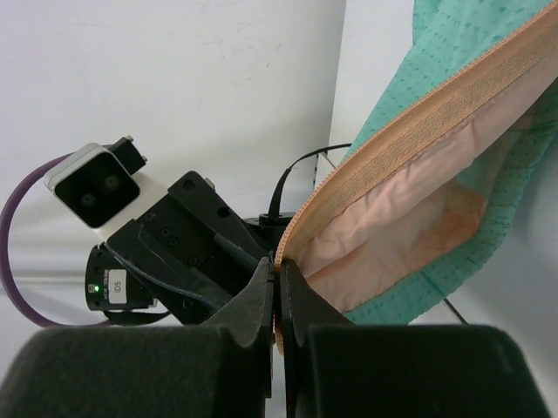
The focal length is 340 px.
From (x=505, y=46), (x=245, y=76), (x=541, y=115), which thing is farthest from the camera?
(x=245, y=76)

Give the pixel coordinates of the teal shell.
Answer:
(453,52)

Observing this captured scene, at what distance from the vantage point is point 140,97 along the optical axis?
2.260ft

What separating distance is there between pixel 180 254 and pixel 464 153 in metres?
0.16

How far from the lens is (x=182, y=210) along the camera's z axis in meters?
0.22

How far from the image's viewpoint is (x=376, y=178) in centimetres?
14.2

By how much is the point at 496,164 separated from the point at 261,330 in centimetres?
18.6

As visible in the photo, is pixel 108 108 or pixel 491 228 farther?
pixel 108 108

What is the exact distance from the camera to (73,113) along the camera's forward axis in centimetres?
69.1

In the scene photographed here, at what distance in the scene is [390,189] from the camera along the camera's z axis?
0.14m

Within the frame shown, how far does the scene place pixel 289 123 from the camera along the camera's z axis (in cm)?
73.5

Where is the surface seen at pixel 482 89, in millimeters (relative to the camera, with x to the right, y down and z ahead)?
(78, -46, 130)

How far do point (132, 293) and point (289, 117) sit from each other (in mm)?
539

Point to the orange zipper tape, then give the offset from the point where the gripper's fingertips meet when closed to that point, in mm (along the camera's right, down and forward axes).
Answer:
(409,148), offset (54, -48, -11)

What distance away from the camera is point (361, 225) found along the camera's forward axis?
15.0cm

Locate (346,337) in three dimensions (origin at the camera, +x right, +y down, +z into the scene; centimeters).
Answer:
(0.7, 1.3, 3.4)

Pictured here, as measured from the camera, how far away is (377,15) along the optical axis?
427mm

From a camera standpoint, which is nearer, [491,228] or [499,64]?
[499,64]

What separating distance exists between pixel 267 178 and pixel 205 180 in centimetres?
55.4
